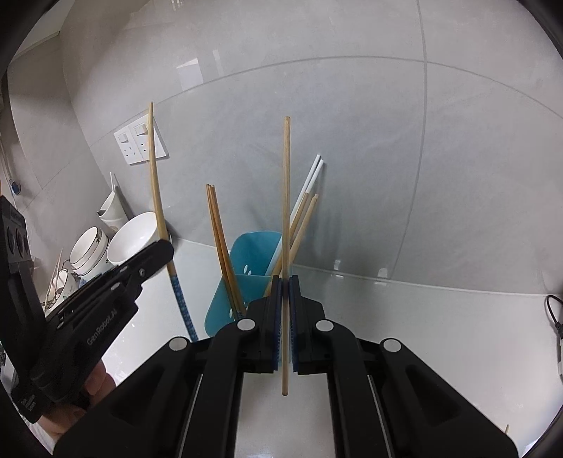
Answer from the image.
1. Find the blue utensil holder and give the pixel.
<248, 260>
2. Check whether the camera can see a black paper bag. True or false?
False.
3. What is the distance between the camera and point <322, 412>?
Roughly 21.8 cm.
